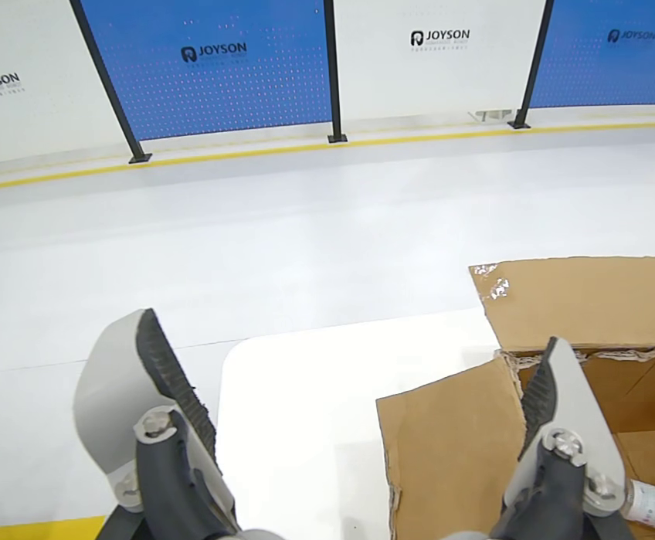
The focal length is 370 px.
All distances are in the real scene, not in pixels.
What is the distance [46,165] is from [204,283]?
199.3cm

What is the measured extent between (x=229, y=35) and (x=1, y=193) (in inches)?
72.41

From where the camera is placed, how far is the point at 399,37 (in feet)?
8.297

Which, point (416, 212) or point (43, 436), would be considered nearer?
point (43, 436)

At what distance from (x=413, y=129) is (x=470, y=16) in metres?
0.772

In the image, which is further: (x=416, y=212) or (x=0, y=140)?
(x=0, y=140)

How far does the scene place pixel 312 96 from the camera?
2.706m

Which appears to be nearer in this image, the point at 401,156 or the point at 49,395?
the point at 49,395

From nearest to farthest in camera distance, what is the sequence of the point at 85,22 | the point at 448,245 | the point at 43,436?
1. the point at 43,436
2. the point at 448,245
3. the point at 85,22

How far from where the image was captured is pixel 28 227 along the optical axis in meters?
2.242

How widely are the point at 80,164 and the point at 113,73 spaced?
0.707 m

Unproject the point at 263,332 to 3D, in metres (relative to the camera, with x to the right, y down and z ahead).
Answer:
(-0.257, 0.250, 1.480)

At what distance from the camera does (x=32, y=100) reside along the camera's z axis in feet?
8.406

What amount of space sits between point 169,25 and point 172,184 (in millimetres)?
918

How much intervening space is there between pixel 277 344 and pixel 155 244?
1719mm

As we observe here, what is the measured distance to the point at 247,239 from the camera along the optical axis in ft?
6.488

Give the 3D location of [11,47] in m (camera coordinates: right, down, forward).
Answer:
(-1.894, -1.337, 2.370)

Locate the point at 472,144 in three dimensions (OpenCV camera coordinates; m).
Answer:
(1.045, -0.908, 2.714)

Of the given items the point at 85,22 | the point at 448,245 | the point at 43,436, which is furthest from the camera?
the point at 85,22

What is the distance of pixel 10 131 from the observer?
265.0 cm

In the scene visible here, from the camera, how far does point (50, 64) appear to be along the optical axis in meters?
2.450

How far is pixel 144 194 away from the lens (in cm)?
242.6

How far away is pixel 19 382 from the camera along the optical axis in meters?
1.381
